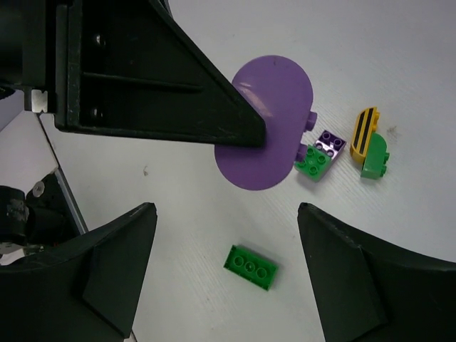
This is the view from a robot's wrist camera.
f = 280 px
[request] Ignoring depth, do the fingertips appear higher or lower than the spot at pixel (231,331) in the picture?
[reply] higher
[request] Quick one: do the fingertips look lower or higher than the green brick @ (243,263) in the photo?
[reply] higher
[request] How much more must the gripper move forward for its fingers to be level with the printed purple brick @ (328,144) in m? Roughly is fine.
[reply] 0.17 meters
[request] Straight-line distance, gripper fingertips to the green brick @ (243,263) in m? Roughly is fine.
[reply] 0.22 meters
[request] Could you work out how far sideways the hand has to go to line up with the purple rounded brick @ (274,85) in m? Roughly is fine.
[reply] 0.02 meters right
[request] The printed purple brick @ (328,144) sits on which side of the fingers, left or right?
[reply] right
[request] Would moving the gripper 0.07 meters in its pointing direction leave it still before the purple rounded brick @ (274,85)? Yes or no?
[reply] no
